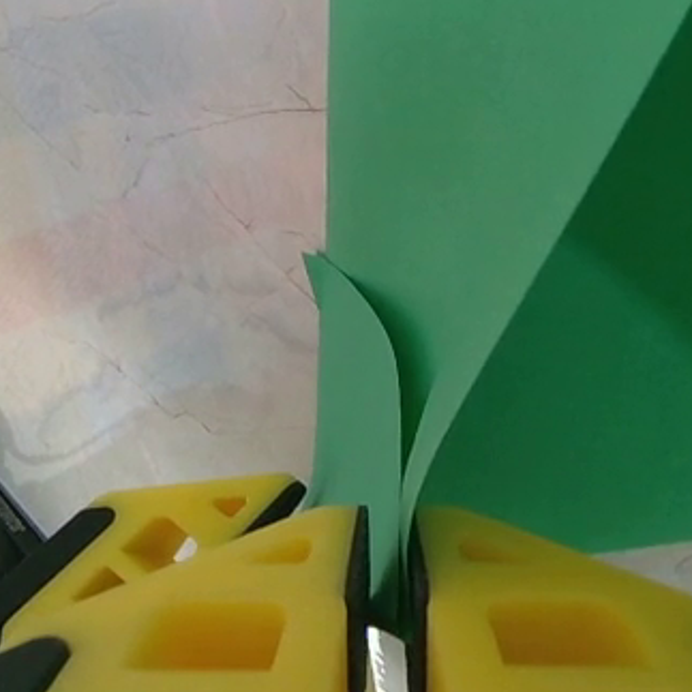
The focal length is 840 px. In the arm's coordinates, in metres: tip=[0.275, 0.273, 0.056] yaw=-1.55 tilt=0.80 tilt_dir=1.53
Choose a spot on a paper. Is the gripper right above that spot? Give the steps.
Paper: pixel (596, 142)
Spot straight below the gripper: (602, 388)
Offset right in the picture ≈ -0.004 m
Offset up in the picture ≈ 0.035 m
Picture right, in the arm's axes = (cos(yaw), sin(yaw)) = (cos(-1.55), sin(-1.55)) = (0.021, -1.000)
Picture up, in the arm's axes = (-sin(yaw), cos(yaw)) = (1.000, 0.021)
Move = offset right × picture right + offset up × picture up = -0.004 × (0.021, -1.000) + 0.035 × (1.000, 0.021) = (0.035, 0.005) m
Goal = tip + move = (0.275, 0.273) + (0.035, 0.005) = (0.310, 0.278) m
Distance to move = √(0.035² + 0.005²) = 0.035 m
Lined up (within 0.02 m)? 0.035 ≥ 0.02, so no
